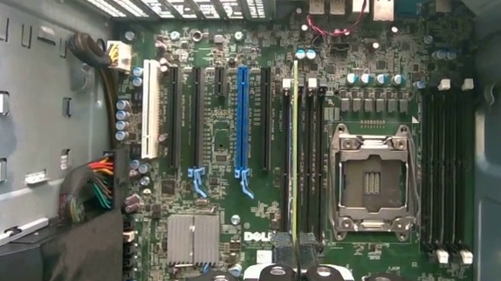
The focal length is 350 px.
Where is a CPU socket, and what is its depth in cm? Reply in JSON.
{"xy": [373, 182], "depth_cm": 30.4}
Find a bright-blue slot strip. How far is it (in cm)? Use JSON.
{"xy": [241, 122], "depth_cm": 30.2}
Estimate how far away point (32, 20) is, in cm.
21.7
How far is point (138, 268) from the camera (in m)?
0.308
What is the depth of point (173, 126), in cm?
30.1
